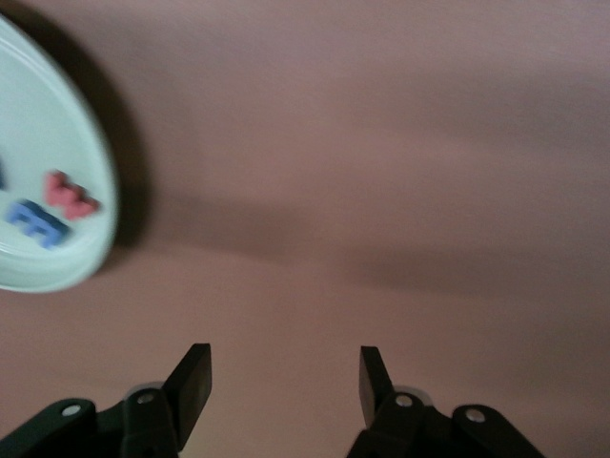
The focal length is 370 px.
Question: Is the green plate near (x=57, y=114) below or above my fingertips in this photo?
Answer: above

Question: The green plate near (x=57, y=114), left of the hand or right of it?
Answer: left

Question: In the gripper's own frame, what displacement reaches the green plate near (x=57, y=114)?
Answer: left: 5.8 inches, up: 5.1 inches, forward: 3.0 inches

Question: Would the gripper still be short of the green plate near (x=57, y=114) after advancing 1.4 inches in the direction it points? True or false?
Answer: true

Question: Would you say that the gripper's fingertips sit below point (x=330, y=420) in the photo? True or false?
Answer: false

